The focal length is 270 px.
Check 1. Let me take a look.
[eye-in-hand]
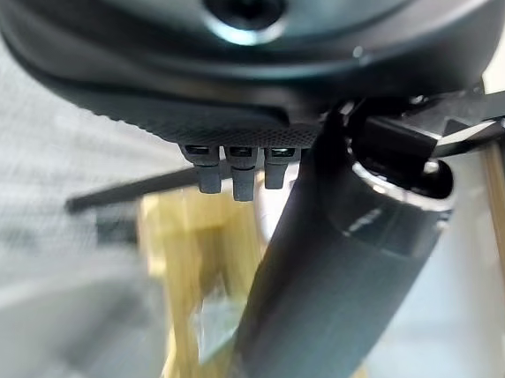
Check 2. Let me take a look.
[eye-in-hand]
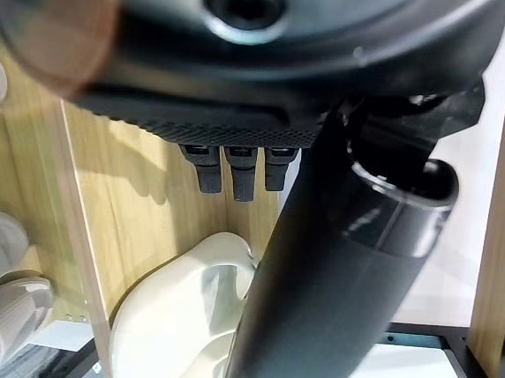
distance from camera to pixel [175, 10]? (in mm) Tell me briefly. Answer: Close to 46 millimetres.
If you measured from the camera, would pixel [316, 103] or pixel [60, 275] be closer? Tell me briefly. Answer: Pixel [316, 103], by the look of it.
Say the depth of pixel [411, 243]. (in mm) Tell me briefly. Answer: 52 millimetres.
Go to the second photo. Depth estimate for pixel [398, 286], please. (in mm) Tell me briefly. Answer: Estimated at 58 millimetres.
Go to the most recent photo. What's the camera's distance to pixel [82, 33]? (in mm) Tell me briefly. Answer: It's about 51 millimetres away.
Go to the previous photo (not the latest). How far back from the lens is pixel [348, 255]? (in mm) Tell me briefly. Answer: Estimated at 58 millimetres.
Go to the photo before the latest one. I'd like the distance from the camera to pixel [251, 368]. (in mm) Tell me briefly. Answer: It's roughly 90 millimetres from the lens.
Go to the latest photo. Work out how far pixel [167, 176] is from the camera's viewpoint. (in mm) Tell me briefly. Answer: Depth: 203 millimetres.
